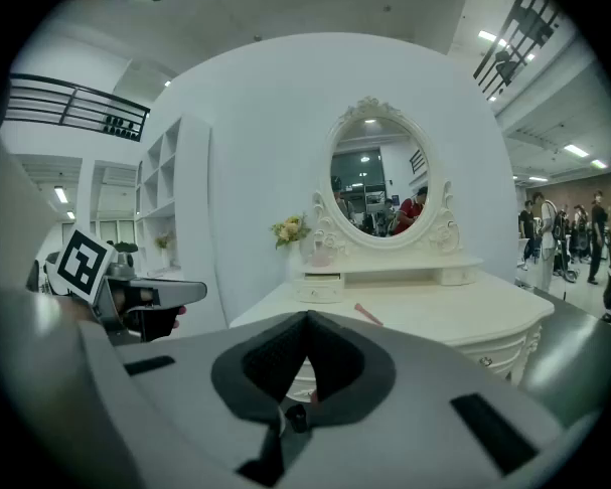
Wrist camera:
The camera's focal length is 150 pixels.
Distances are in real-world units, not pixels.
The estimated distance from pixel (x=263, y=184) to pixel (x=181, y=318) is 928 mm.
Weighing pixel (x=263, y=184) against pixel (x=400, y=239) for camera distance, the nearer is pixel (x=400, y=239).
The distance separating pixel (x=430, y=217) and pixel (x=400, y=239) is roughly 162 mm.
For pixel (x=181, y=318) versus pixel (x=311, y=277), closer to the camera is pixel (x=311, y=277).
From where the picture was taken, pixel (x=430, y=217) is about 515 mm away.
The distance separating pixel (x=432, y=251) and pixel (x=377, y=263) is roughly 251 mm.
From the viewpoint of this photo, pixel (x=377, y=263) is 568 mm away.
